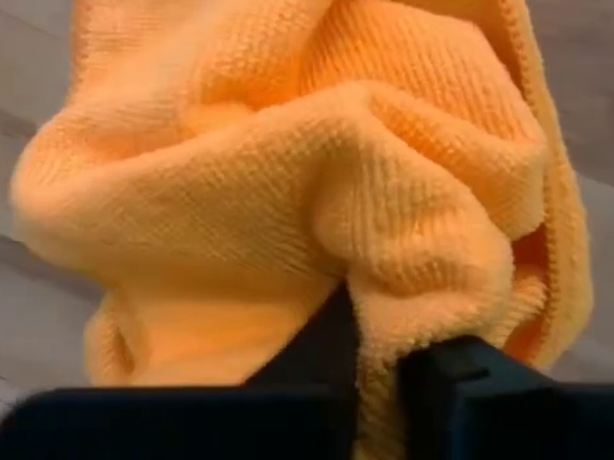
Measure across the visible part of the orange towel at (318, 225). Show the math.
True size ≈ 13.7 cm
Edge pixels: (18, 225), (585, 225)
Size in pixels = 585 - 18 = 567 px
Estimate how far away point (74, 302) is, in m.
0.151
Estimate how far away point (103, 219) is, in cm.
9.6
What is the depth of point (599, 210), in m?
0.117
